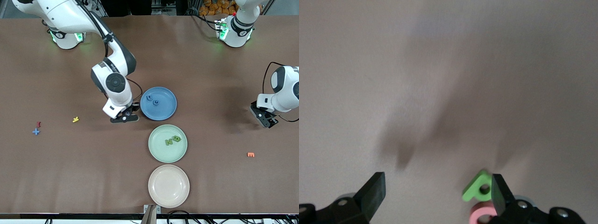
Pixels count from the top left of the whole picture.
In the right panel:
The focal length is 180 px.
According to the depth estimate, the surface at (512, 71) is 160 millimeters from the camera.
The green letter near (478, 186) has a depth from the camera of 169 millimeters.
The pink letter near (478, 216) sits 174 millimeters from the camera.
